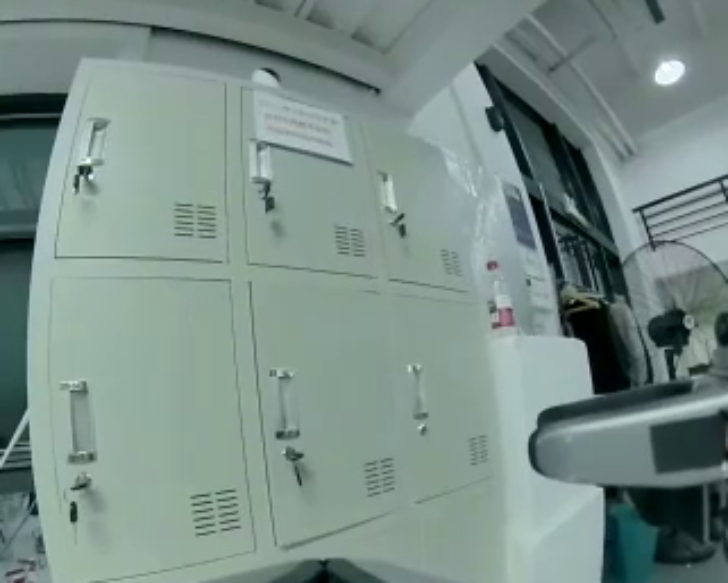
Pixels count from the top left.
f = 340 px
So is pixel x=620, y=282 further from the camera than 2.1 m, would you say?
Yes.
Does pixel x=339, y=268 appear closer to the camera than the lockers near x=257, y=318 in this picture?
No.
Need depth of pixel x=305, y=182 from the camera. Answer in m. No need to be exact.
0.67 m.
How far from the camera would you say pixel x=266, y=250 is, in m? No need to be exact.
0.57 m.
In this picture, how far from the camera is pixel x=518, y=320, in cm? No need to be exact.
102 cm.
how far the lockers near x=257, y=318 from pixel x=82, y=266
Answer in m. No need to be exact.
0.27 m.
